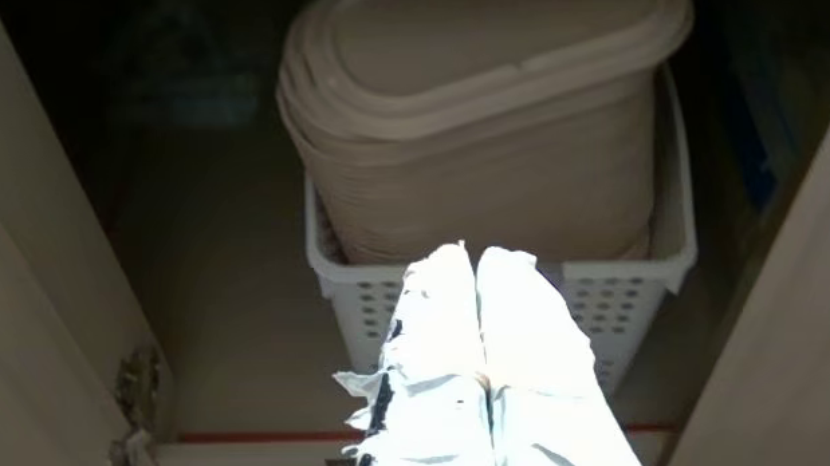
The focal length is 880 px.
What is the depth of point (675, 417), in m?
0.676
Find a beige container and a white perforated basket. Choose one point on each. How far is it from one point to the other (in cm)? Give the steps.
Beige container: at (468, 95), depth ≈ 48.8 cm
White perforated basket: at (610, 289), depth ≈ 58.4 cm
Difference in the image plane ≈ 14.5 cm
Depth difference = 58.4 − 48.8 = 9.6 cm
Total distance = √(difference in the image plane² + depth difference²) = √(14.5² + 9.6²) = 17.4 cm
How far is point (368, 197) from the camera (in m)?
0.546
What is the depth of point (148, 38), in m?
0.947
